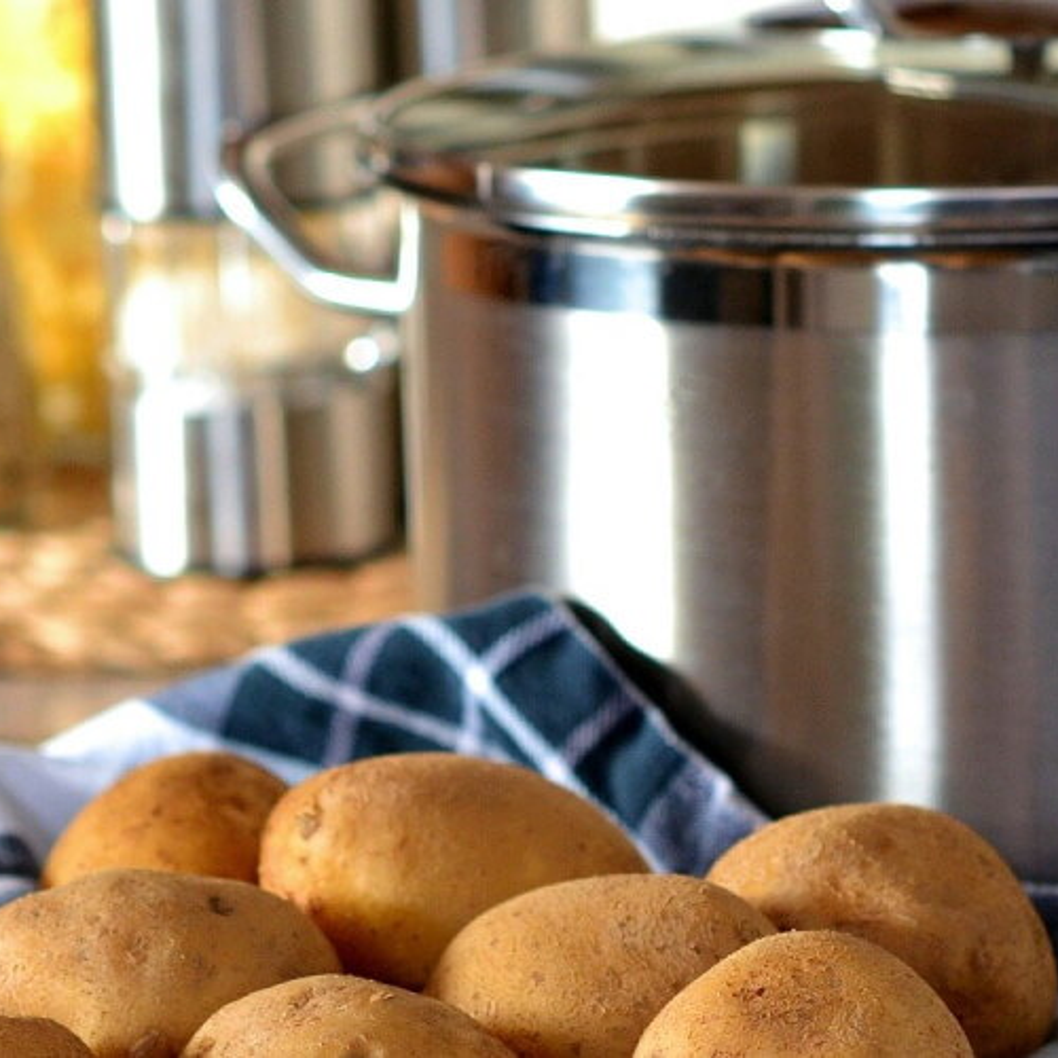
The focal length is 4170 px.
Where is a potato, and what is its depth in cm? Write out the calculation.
Pixel: (426, 853)
Edges: (263, 874), (627, 834)
Span in the image = √((627 − 263)² + (874 − 834)²) = 366 px
Actual span ≈ 6.9 cm
Distance = focal length × actual span ÷ span in the image = 4170 × 6.9 ÷ 366 = 78.6 cm
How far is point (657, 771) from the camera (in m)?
0.86
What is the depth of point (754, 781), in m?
0.85
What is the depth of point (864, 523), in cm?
82.8
